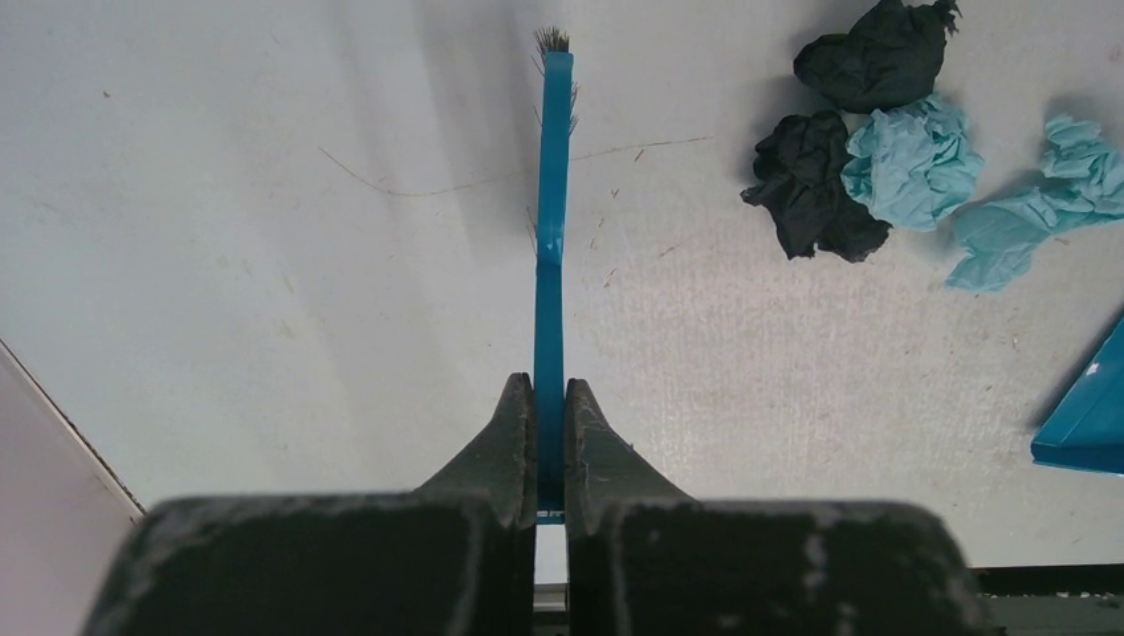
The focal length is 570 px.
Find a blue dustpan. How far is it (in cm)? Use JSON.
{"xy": [1079, 440], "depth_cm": 31.3}
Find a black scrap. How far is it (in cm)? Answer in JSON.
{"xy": [821, 219], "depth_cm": 23.7}
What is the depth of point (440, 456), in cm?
35.5
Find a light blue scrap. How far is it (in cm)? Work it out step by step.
Position in the image: (911, 172)
Edges: (870, 212), (961, 110)
Apparent size = sqrt((961 - 870)^2 + (212 - 110)^2) = 137 px
True size ≈ 5.2 cm
Depth = focal length * true size / apparent size = 570 * 5.2 / 137 = 21.6 cm
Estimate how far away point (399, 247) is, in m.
0.276
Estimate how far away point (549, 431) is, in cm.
10.7
